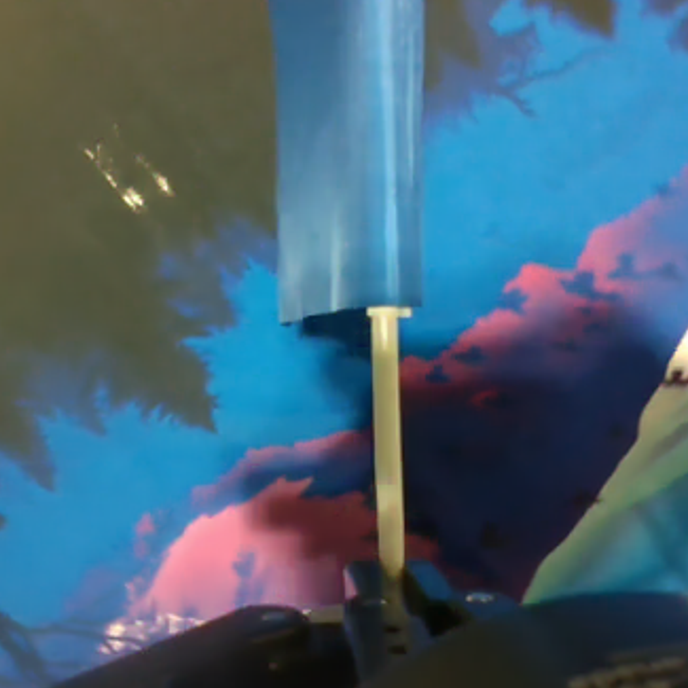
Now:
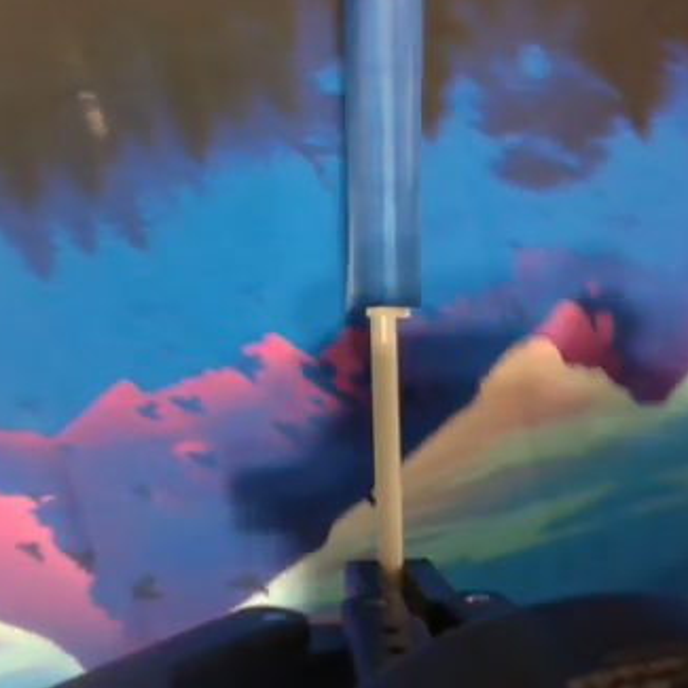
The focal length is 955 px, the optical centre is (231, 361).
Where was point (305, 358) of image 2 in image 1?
[561, 280]
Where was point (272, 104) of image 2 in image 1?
[456, 68]
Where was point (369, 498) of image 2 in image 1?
[661, 385]
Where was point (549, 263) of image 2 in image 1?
out of view
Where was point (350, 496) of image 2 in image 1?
[644, 389]
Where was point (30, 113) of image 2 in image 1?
[252, 155]
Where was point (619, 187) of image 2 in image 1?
out of view
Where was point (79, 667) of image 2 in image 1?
hidden
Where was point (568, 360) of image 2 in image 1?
out of view
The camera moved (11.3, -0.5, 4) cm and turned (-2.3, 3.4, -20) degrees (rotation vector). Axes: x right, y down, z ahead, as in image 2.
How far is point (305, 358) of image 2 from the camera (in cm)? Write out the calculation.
In image 1: (561, 280)
Lens distortion: small
Without the rotation = (561, 280) rotated by (2.3, -3.4, 20) degrees = (514, 350)
Disparity in x = 514 - 305 = 209 px
Pixels from centre = 514 - 231 = 283 px
Depth = (focal length * move right - pixels from centre * move ahead) / disparity = (955 * 11.3 - 283 * 4) / 209 = (10791.5 - 1132) / 209 = 9659.5 / 209 = 46.2 cm
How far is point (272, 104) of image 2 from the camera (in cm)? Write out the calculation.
In image 1: (456, 68)
Lens distortion: small
Without the rotation = (456, 68) rotated by (2.3, -3.4, 20) degrees = (493, 116)
Disparity in x = 493 - 272 = 221 px
Pixels from centre = 493 - 231 = 262 px
Depth = (focal length * move right - pixels from centre * move ahead) / disparity = (955 * 11.3 - 262 * 4) / 221 = (10791.5 - 1048) / 221 = 9743.5 / 221 = 44.1 cm
